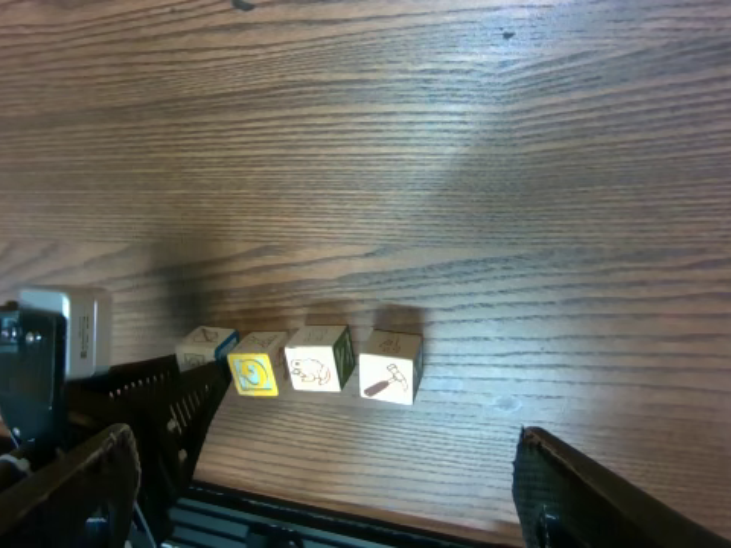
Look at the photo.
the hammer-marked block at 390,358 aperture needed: 3.3 centimeters
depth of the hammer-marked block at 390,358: 26.7 centimeters
